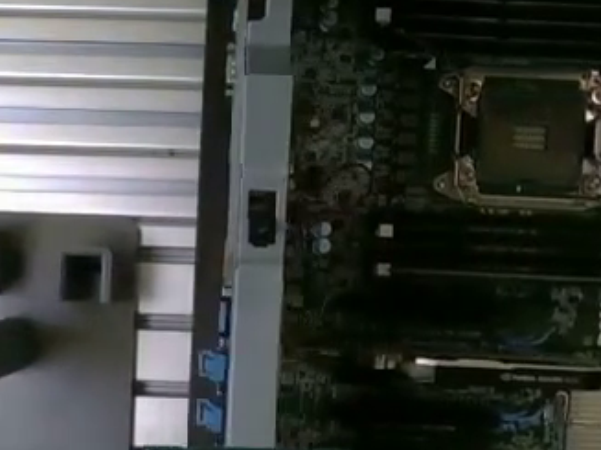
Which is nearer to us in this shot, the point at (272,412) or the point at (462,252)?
The point at (272,412).
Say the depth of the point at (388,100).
42.5 cm.
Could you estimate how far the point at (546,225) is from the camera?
43.1 cm.
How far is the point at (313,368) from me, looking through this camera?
40.6 cm.
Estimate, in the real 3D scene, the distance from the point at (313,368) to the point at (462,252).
10.4 cm.
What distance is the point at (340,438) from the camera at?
40.4 cm.
